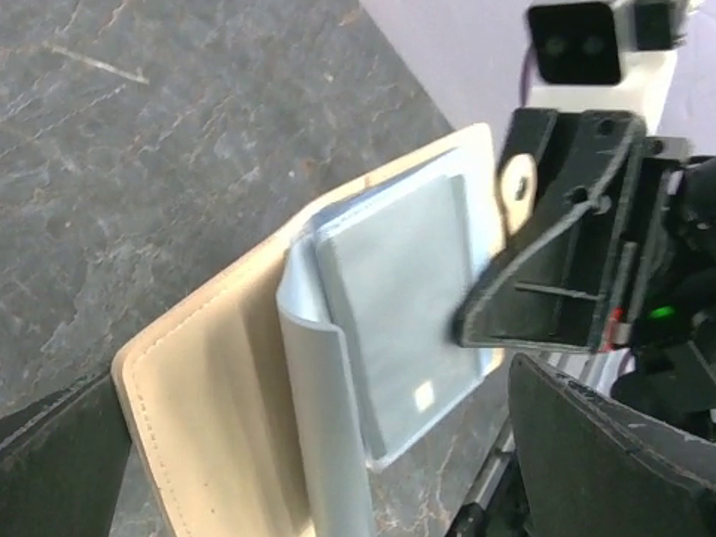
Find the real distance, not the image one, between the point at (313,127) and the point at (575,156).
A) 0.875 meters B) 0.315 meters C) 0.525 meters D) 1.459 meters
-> B) 0.315 meters
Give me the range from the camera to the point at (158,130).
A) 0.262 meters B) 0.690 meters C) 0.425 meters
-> C) 0.425 meters
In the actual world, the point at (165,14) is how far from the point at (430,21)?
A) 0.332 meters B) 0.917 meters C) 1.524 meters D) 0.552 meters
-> A) 0.332 meters
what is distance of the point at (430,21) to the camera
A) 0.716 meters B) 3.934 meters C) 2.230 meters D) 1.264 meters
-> A) 0.716 meters
